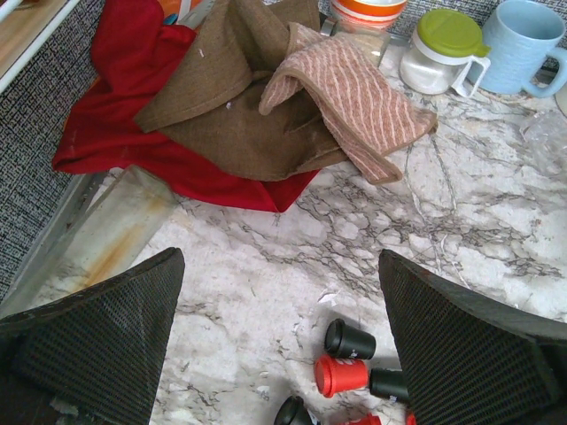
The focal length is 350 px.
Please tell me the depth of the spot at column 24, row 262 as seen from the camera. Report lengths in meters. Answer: 0.404 m
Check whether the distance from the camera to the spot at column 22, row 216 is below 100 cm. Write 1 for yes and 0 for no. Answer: 1
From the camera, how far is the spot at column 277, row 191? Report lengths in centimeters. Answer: 40.6 cm
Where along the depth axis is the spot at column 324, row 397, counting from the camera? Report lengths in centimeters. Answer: 32.4 cm
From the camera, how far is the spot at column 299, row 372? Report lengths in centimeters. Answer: 33.2 cm
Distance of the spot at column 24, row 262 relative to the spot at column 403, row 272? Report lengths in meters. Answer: 0.449 m
